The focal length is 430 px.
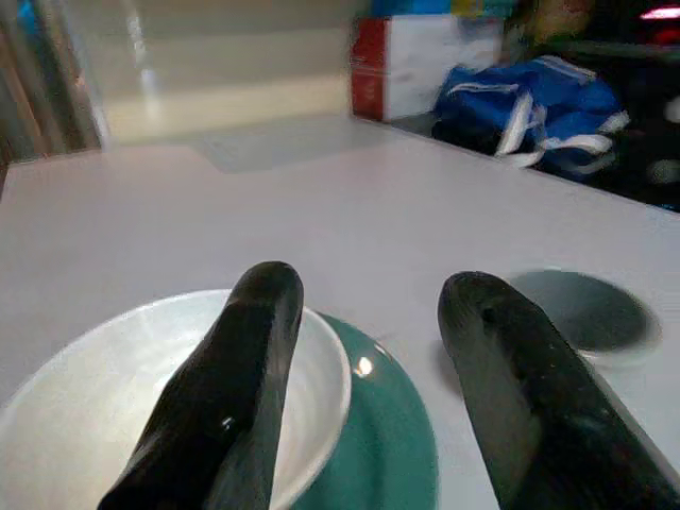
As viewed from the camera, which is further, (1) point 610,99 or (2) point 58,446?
(1) point 610,99

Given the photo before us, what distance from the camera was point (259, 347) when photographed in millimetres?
65

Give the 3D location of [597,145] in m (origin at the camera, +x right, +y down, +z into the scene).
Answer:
(0.412, -0.170, 0.688)

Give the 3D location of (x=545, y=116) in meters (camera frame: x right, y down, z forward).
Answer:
(0.349, -0.229, 0.731)

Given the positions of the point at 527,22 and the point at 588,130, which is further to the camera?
the point at 527,22

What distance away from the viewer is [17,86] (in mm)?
775

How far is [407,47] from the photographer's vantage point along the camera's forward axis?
89.1 centimetres

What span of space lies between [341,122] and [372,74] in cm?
12.5

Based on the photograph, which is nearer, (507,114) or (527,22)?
(507,114)

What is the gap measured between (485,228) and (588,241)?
0.327ft

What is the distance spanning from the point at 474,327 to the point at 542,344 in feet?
0.050

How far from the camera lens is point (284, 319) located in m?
0.083

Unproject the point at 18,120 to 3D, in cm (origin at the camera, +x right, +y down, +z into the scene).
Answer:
(-59.4, -24.1, 79.4)

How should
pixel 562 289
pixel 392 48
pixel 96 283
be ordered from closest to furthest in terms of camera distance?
1. pixel 562 289
2. pixel 96 283
3. pixel 392 48

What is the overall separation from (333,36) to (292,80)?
0.131m

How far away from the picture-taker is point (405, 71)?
2.983ft

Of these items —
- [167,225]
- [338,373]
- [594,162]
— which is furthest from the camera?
[594,162]

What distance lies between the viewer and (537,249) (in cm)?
42.3

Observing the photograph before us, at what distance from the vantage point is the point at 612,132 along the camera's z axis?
2.461ft

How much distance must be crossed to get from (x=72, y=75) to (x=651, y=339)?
93.2cm

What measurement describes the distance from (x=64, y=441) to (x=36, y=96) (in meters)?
0.815

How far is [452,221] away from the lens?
1.592ft

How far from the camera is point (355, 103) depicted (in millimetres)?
1003
